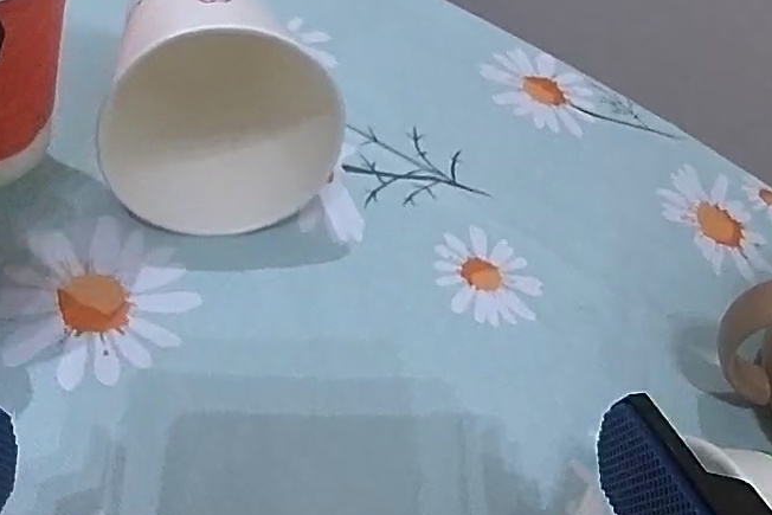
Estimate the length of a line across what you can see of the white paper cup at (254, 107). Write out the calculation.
Real size ≈ 7.1 cm
Opposite edges: (115, 71), (345, 132)
Size in pixels = √((345 - 115)² + (132 - 71)²) = 238 px
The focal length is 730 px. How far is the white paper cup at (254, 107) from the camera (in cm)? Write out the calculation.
Distance = focal length × real size / size in pixels = 730 × 7.1 / 238 = 21.8 cm
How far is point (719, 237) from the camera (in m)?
0.279
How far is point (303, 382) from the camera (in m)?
0.204
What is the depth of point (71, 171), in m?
0.245
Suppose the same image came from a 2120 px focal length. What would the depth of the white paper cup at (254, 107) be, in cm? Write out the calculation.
Distance = focal length × real size / size in pixels = 2120 × 7.1 / 238 = 63.2 cm
